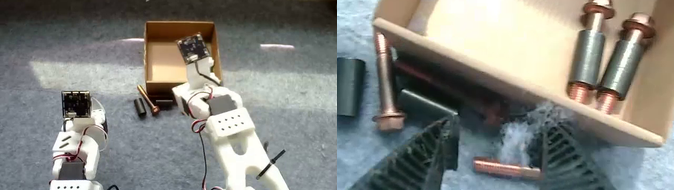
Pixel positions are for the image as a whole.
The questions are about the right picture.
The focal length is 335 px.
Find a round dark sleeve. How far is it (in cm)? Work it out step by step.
Position in the image: (346, 86)
Edges: (343, 116), (351, 58)
Span in the image = √((351 − 343)² + (116 − 58)²) = 59 px
Physical span ≈ 3.3 cm
Distance = focal length × physical span ÷ span in the image = 335 × 3.3 ÷ 59 = 18.7 cm
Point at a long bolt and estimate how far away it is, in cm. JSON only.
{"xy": [385, 84], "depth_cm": 20.0}
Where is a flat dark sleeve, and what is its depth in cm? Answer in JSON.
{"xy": [425, 104], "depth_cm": 19.4}
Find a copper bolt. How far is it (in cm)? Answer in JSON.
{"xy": [506, 167], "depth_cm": 19.5}
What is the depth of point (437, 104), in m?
0.194
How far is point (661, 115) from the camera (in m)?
0.174
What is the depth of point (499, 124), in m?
0.200
